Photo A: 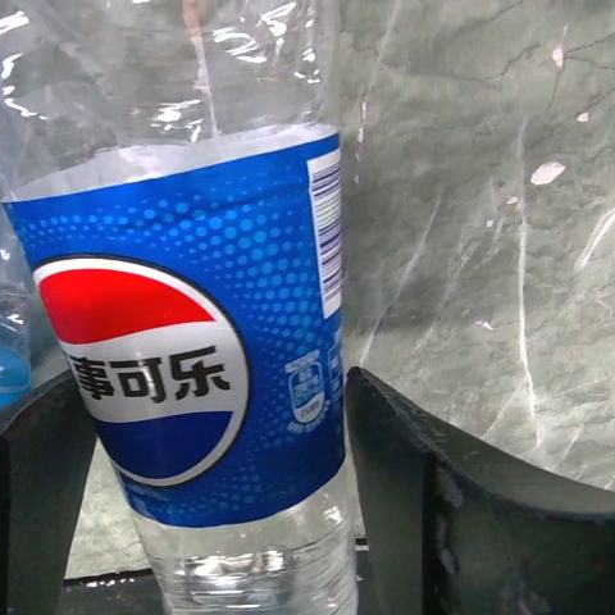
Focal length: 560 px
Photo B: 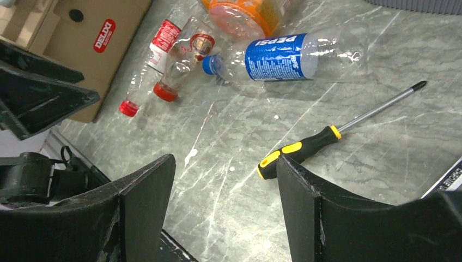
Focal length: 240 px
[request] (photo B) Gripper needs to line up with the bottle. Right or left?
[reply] right
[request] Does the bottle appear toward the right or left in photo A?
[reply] left
